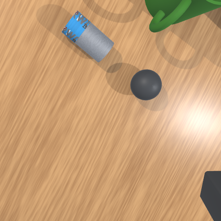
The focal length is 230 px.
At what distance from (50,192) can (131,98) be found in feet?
0.597

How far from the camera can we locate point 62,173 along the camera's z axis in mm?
337

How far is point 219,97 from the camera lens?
1.284 ft

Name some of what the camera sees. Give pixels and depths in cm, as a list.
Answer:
- ball [146, 85]: 30.8 cm
- battery [88, 37]: 28.6 cm

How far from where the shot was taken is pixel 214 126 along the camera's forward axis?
39.7 cm

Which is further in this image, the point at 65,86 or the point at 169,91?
the point at 169,91

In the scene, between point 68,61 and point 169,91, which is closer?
point 68,61

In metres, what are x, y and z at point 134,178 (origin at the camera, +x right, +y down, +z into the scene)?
(0.038, 0.108, 0.371)

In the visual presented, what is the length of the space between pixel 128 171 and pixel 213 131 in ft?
0.517

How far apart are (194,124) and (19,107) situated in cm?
27.0

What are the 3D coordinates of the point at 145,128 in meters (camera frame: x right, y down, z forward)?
(0.054, 0.028, 0.363)

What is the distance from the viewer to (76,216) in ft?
1.159

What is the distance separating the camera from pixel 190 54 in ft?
1.198

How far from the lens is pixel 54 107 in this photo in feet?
1.048

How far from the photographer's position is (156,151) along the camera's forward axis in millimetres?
374

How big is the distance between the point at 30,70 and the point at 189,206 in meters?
0.340

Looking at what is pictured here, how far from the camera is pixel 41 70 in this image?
30.7cm
